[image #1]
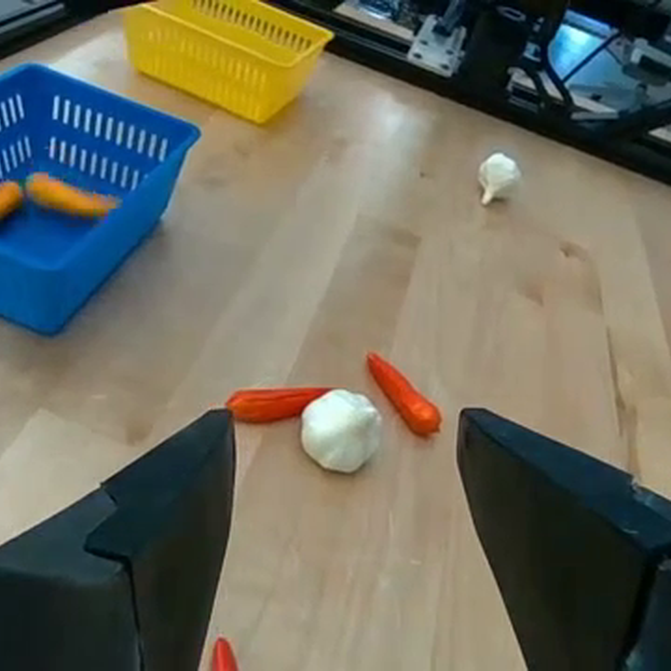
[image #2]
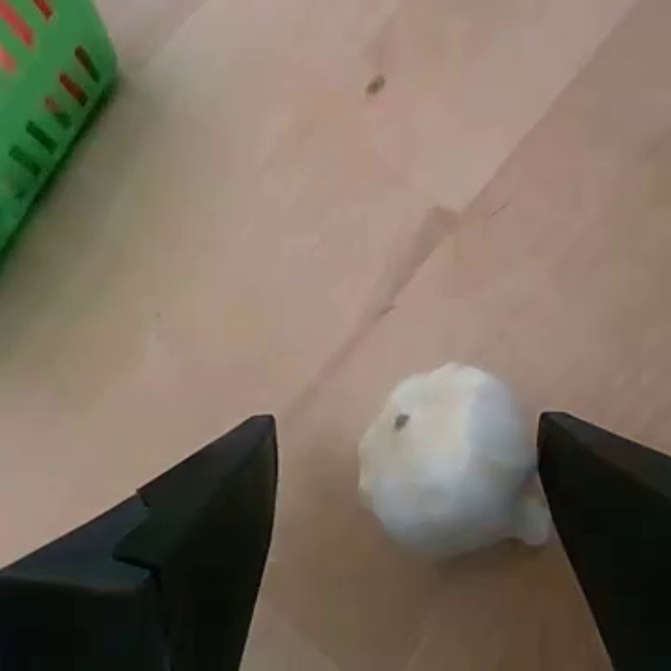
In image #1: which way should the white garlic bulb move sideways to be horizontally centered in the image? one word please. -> Left
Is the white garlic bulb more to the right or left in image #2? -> Right
